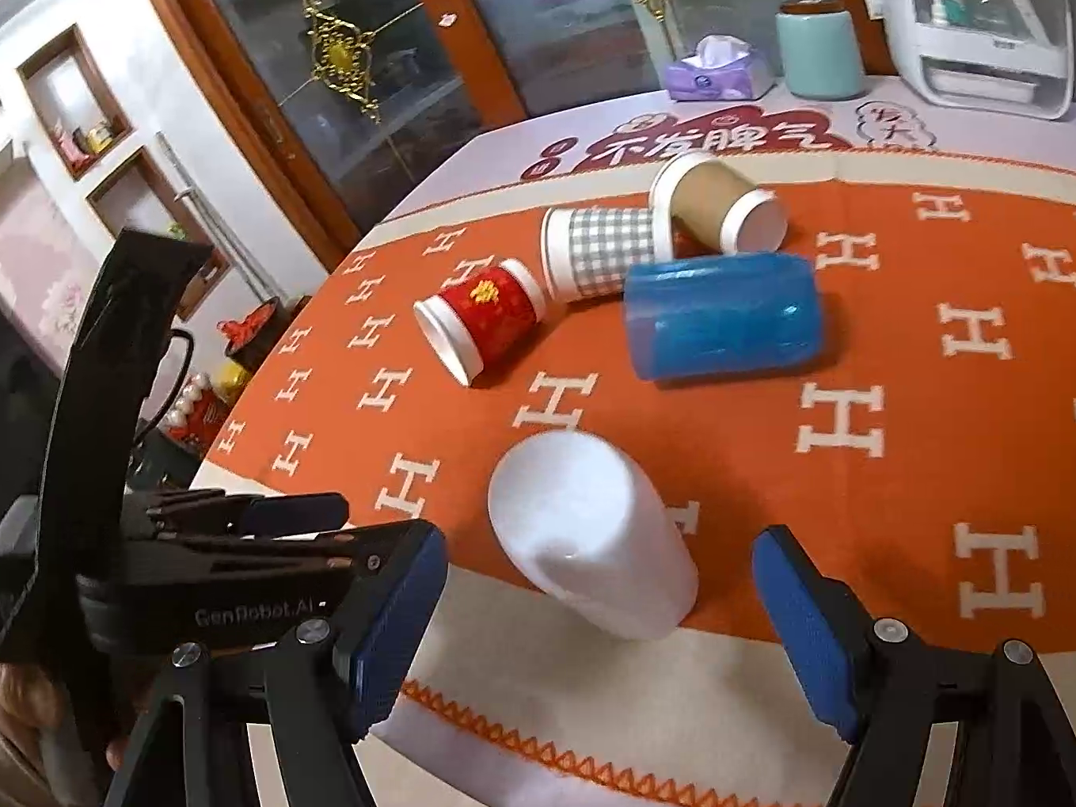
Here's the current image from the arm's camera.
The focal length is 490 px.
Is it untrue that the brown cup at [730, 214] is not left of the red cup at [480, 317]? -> no
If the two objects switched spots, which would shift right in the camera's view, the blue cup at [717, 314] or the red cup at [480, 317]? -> the red cup
